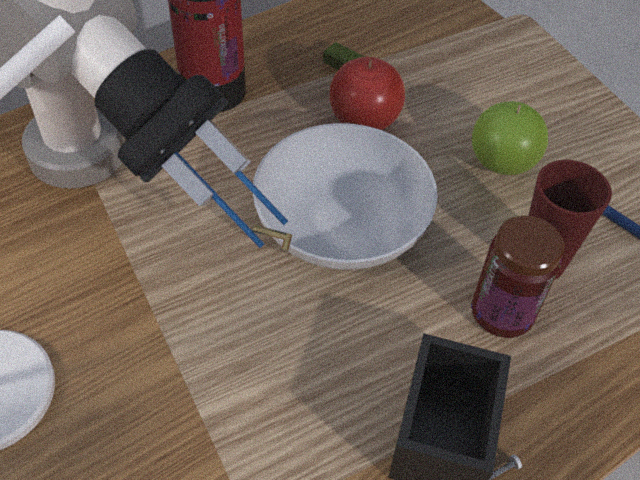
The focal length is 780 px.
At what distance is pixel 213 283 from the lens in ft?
2.48

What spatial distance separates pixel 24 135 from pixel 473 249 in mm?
481

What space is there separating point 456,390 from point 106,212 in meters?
0.39

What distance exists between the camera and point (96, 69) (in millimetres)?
643

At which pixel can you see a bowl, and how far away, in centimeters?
(346, 195), 82.5 centimeters

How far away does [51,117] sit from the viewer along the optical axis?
77.0 centimetres

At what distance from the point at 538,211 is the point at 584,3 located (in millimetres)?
1741

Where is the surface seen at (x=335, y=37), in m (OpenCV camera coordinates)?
(0.020, -0.256, 0.991)

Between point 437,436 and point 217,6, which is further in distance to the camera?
point 217,6

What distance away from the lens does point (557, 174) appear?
721 mm

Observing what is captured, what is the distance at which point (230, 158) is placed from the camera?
0.66m

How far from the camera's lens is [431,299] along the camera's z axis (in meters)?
0.75

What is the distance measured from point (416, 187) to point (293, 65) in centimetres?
25.6

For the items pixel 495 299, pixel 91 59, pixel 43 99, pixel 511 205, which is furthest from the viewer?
pixel 511 205

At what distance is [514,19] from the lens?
40.33 inches

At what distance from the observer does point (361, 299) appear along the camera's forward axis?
750 millimetres

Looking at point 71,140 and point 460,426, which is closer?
point 460,426

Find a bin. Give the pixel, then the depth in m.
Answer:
[451,413], 0.677 m

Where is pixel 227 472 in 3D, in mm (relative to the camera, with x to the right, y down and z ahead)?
(-76, 191, 643)
